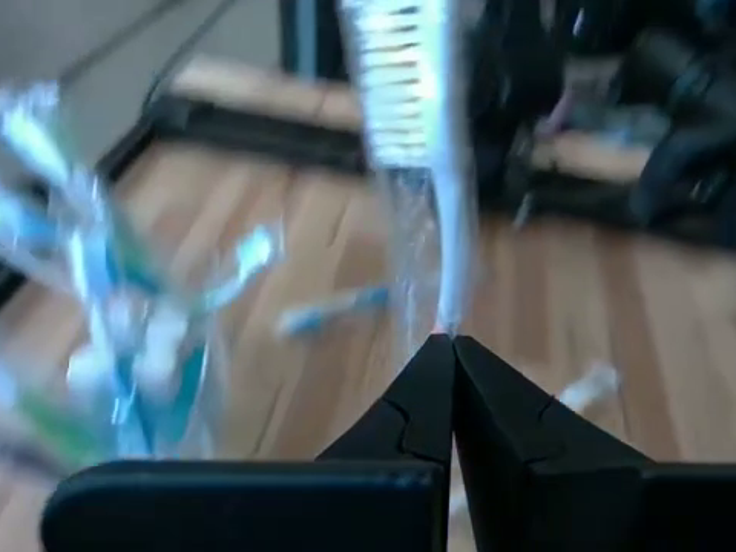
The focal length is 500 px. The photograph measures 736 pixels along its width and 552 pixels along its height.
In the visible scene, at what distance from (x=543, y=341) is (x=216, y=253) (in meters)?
0.304

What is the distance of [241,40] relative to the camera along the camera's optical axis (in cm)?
252.6

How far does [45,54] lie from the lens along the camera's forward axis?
2.328m

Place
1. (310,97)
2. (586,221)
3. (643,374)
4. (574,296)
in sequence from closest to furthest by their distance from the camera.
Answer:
(643,374), (574,296), (586,221), (310,97)

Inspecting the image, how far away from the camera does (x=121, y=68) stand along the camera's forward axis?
89.88 inches

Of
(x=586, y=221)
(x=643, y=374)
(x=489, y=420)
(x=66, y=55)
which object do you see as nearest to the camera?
(x=489, y=420)

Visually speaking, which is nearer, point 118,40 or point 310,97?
point 310,97

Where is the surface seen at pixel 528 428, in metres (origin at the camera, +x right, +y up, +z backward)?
(0.021, -0.020, -0.064)

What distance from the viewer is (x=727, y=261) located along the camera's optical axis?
51.2cm

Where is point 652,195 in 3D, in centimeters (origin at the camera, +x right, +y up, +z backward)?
(15.0, 4.3, -25.1)

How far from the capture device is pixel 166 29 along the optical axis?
259.2cm

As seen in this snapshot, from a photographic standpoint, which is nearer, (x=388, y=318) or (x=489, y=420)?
(x=489, y=420)

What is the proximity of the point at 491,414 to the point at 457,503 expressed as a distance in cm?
28.9

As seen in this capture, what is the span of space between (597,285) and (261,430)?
1.110ft

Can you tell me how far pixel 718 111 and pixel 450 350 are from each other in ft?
0.810

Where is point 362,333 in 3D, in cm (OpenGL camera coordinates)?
(-0.4, -4.8, -41.7)

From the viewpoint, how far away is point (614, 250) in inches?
20.08

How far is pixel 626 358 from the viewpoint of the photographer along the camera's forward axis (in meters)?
0.417

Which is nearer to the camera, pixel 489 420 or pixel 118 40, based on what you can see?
pixel 489 420

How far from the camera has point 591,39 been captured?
1.079 feet

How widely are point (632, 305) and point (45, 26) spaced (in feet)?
9.816

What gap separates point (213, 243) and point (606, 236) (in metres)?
0.406

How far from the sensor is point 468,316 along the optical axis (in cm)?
43.6
